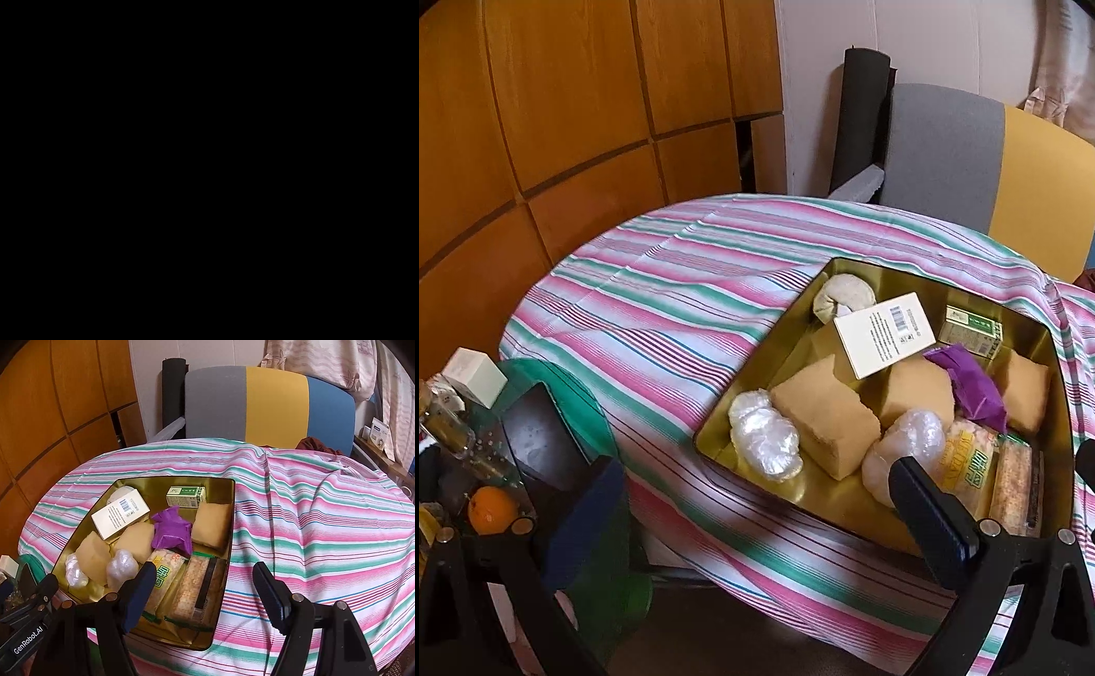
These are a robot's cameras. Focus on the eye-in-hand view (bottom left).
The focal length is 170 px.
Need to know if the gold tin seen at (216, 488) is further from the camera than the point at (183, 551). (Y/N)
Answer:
Y
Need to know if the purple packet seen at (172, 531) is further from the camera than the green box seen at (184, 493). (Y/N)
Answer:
N
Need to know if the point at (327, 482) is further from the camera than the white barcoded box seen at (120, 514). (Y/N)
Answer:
Y
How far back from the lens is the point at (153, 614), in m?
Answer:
0.16 m
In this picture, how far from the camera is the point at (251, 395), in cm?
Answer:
76 cm
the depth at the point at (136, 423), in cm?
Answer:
117 cm
